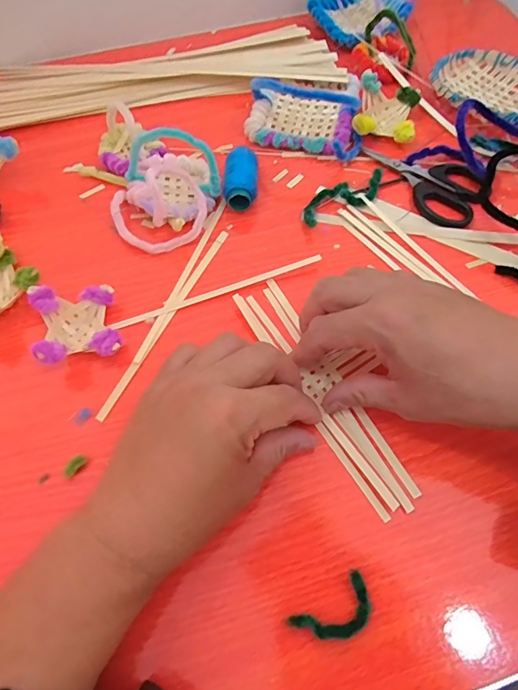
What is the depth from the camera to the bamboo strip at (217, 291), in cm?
31.5
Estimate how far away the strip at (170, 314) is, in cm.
30.8
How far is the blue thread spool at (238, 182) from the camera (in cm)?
35.0
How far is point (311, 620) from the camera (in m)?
0.22
